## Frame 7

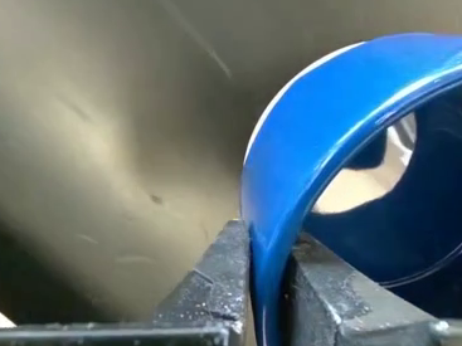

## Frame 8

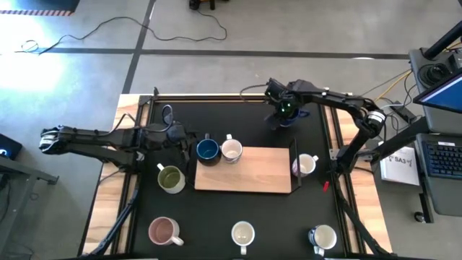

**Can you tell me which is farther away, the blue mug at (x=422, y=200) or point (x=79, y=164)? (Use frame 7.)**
point (x=79, y=164)

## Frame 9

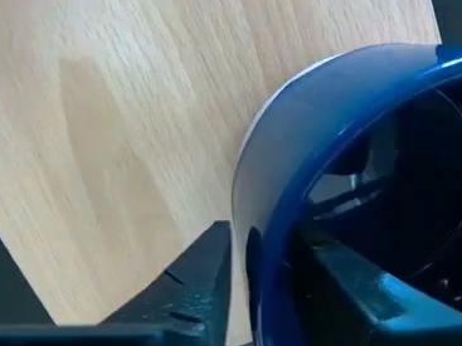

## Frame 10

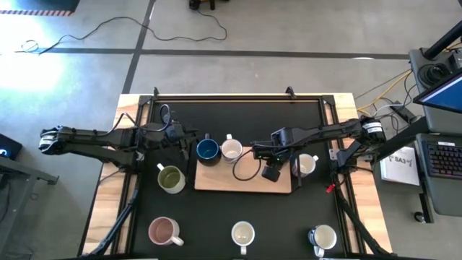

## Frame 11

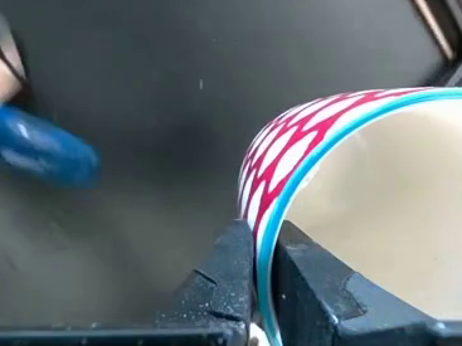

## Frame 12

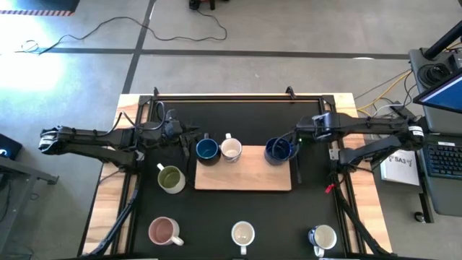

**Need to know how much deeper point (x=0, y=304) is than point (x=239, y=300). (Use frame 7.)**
16.2 cm

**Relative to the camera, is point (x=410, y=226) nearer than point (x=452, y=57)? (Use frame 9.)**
nope

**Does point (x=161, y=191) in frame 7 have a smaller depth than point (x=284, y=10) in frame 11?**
yep

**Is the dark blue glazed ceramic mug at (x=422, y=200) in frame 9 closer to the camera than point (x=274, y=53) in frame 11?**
yep

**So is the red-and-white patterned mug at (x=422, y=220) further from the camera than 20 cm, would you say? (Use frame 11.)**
nope

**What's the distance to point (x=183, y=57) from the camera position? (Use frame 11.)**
26.0 cm

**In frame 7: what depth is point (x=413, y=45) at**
10.1 cm

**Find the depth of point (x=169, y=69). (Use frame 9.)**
15.6 cm

